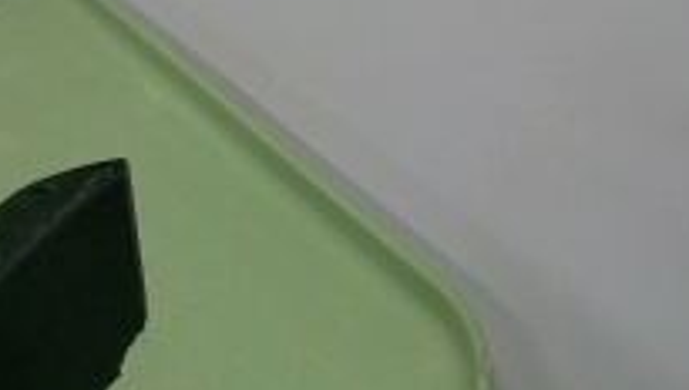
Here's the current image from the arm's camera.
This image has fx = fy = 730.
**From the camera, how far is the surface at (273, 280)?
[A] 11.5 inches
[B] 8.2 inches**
[B]

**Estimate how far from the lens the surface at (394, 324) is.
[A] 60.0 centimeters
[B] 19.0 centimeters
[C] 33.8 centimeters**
[B]

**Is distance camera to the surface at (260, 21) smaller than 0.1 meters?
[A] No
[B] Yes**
[A]

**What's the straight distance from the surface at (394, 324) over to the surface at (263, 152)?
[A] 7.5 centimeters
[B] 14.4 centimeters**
[A]

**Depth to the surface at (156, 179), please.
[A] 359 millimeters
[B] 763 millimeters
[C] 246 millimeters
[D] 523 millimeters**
[C]

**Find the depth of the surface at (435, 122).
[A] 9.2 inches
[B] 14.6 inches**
[A]

